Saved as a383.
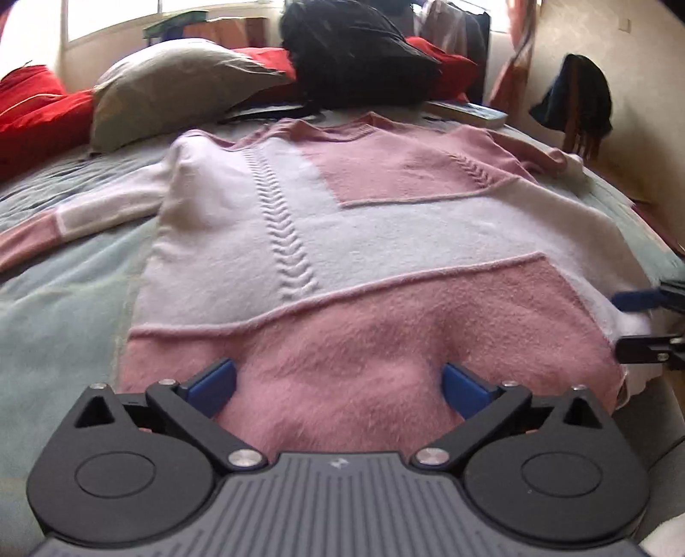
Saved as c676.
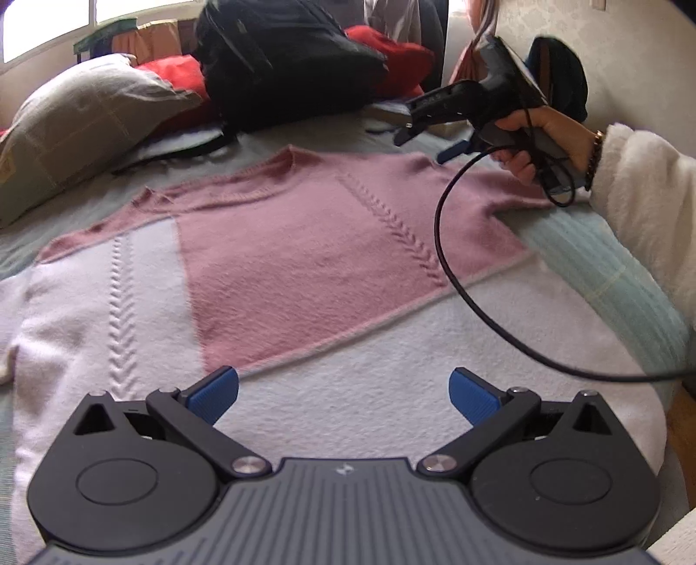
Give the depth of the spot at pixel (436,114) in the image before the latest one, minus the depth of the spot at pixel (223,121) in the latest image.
20.0 centimeters
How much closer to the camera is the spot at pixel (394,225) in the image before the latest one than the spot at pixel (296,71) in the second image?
19.3 centimeters
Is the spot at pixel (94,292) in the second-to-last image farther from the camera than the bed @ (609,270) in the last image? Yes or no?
no
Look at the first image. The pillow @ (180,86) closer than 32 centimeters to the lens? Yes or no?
no
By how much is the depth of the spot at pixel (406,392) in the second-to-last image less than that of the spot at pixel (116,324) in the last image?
4.5 centimeters
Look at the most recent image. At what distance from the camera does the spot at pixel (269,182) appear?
about 34.8 centimeters
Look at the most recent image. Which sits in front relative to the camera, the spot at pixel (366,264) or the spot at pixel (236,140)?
the spot at pixel (366,264)
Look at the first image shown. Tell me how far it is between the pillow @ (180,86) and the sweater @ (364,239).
about 58.3 centimeters
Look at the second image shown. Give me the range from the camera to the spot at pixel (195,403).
about 9.9 centimeters
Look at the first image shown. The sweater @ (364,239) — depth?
about 21.9 centimeters
